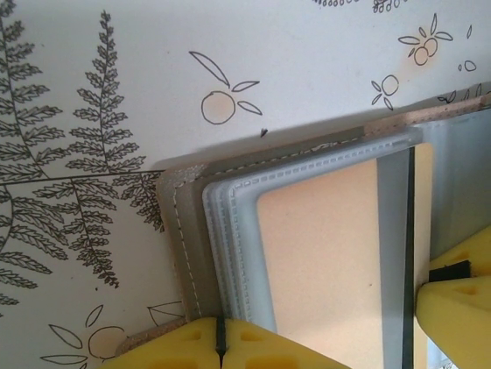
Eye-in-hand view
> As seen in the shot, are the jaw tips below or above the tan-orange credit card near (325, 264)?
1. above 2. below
2
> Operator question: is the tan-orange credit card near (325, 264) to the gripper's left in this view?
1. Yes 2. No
2
